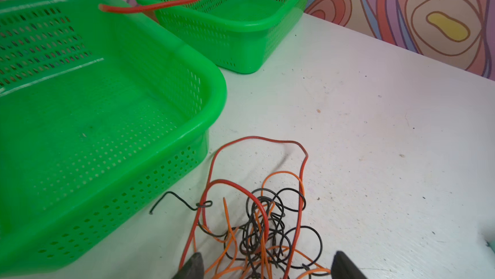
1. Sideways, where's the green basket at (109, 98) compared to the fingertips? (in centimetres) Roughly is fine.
Just about 25 centimetres left.
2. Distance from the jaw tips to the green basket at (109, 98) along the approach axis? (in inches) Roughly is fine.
Approximately 10 inches.
